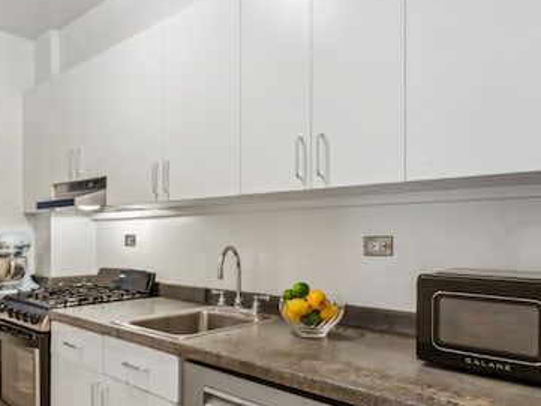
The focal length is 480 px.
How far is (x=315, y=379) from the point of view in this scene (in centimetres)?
118

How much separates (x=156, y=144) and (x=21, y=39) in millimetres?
1912

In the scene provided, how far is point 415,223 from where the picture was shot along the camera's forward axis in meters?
1.71

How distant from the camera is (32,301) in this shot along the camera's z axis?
2269mm

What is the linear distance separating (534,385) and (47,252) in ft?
9.08

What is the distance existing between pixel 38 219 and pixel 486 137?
112 inches

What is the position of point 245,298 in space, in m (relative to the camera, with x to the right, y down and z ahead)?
(-0.12, 0.45, 2.19)

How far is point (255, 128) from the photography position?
1748 mm

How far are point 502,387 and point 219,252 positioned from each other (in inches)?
57.3

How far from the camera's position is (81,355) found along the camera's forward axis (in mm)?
1927

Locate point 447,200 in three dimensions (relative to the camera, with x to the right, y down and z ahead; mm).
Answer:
(584, -7, 1628)

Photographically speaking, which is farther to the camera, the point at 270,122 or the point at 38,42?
the point at 38,42

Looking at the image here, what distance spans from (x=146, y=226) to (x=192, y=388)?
1396 millimetres

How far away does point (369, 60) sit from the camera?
1465mm

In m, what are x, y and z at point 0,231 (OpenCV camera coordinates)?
(-1.79, 0.19, 3.06)

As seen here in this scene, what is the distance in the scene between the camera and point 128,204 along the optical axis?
7.45 ft

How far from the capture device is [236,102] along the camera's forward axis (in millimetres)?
1818

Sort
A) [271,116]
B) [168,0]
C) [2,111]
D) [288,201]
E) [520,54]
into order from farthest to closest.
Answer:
[2,111]
[168,0]
[288,201]
[271,116]
[520,54]

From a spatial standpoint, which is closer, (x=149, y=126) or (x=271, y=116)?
(x=271, y=116)

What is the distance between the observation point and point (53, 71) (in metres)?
3.21

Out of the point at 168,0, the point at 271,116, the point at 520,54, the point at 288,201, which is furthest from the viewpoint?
the point at 168,0

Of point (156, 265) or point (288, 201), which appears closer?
point (288, 201)

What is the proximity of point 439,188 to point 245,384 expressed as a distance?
0.86 m
